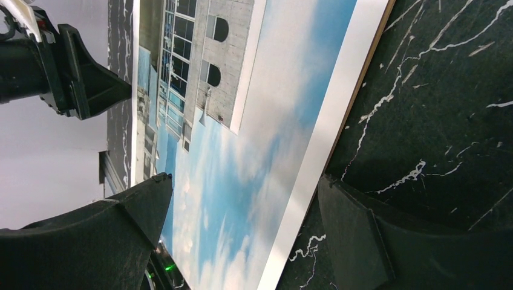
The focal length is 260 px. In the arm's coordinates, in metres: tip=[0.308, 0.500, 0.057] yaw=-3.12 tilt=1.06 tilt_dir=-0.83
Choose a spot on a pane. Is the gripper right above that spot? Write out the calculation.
Pane: pixel (184, 25)
Where the gripper would land: (283, 169)
Gap right in the picture ≈ -0.122 m
Gap up in the picture ≈ 0.115 m
Picture right, in the arm's axes = (cos(yaw), sin(yaw)) = (cos(-3.12), sin(-3.12)) = (-1.000, -0.022)
Picture up, in the arm's axes = (-sin(yaw), cos(yaw)) = (0.022, -1.000)
Move = gap right * picture right + gap up * picture up = -0.122 * (-1.000, -0.022) + 0.115 * (0.022, -1.000) = (0.125, -0.112) m
New position = tip + move = (0.308, 0.500) + (0.125, -0.112) = (0.433, 0.388) m
Length of the move = sqrt(0.125^2 + (-0.112)^2) = 0.168 m
Lined up (within 0.02 m)? 0.168 >= 0.02, so no
